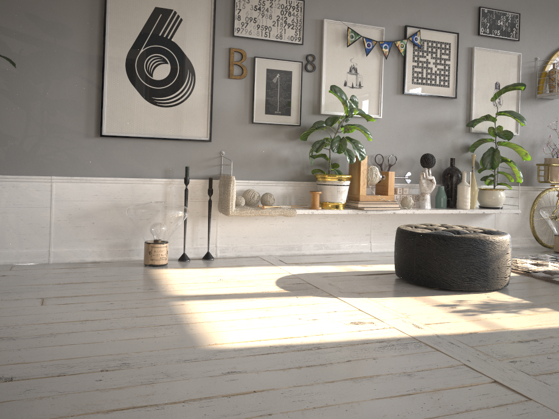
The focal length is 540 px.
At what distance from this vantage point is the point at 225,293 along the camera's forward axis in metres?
3.05

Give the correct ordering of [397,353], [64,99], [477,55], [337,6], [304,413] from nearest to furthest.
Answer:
1. [304,413]
2. [397,353]
3. [64,99]
4. [337,6]
5. [477,55]

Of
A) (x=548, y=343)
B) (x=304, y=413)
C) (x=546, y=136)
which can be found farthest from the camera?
(x=546, y=136)

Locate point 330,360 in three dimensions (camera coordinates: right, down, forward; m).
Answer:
(0.19, 0.56, 2.06)

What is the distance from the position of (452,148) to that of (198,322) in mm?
3318

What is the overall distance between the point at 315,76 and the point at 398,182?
1210 millimetres

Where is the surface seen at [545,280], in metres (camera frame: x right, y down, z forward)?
(1.80, 0.47, 3.68)

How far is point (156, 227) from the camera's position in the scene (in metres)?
3.63

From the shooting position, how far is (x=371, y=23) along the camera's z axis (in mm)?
4537

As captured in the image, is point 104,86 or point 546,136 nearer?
point 104,86

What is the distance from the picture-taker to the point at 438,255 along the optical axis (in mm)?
3254

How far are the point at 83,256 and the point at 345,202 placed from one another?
200cm

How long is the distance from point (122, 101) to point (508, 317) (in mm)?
2853

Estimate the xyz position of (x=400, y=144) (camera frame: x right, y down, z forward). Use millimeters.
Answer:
(1076, -578, 4743)

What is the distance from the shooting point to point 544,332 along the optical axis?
2.50 meters

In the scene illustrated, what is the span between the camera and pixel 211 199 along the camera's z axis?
417cm

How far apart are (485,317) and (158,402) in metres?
1.74

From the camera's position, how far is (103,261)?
153 inches

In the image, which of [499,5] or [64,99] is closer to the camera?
[64,99]

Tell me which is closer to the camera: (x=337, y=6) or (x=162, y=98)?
(x=162, y=98)

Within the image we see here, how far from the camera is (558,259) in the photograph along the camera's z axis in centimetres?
446

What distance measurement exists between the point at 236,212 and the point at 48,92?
5.09ft

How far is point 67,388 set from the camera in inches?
68.9
